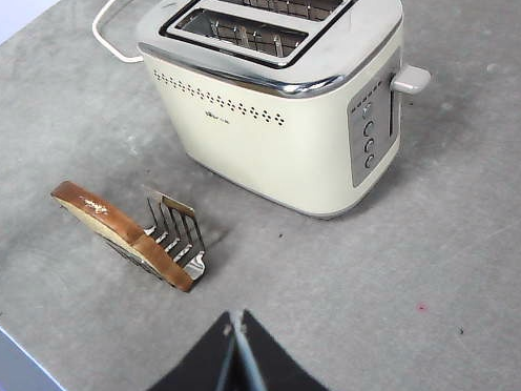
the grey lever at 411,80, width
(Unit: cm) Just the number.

2.7

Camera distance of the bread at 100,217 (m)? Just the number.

0.375

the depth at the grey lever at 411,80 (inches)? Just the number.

15.8

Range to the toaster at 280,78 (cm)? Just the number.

37.0

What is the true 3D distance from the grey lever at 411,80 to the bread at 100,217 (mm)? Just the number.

281

